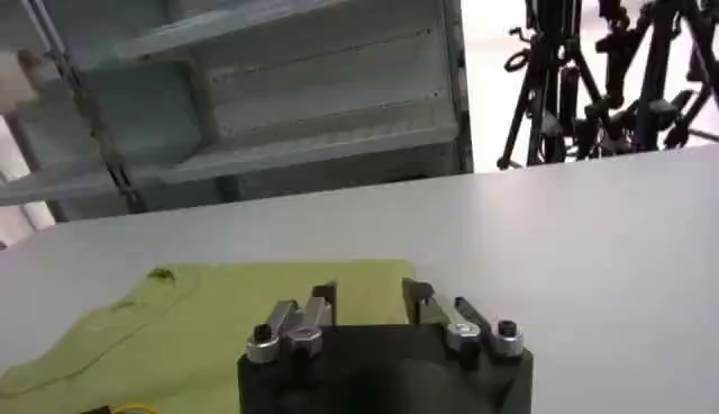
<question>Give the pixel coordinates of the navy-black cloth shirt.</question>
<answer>I don't see the navy-black cloth shirt anywhere in the frame.</answer>
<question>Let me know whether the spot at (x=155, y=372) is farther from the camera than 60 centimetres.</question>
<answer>No</answer>
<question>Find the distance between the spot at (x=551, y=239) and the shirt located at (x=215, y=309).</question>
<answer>~30.0 centimetres</answer>
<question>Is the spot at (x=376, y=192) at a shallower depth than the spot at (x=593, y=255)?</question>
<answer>No</answer>
